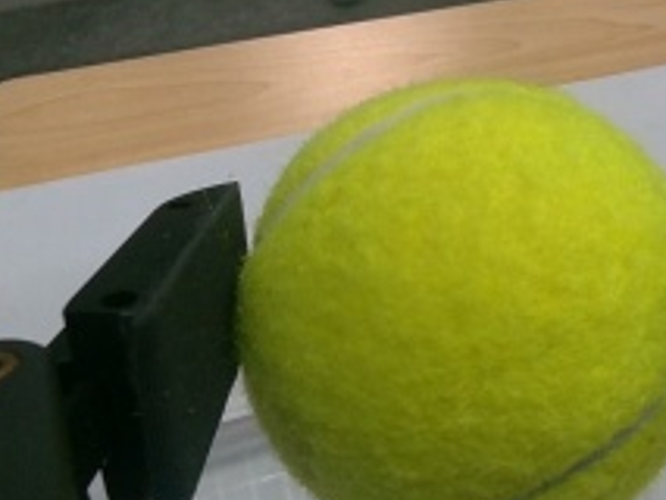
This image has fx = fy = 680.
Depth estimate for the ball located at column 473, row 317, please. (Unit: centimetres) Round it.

Its depth is about 6 cm.

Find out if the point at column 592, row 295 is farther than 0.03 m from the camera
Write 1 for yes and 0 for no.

1

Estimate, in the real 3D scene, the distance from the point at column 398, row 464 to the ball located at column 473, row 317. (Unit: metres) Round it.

They're about 0.02 m apart.

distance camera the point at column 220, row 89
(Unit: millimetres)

Depth: 381 mm.

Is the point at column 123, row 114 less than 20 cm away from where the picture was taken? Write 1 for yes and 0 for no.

0

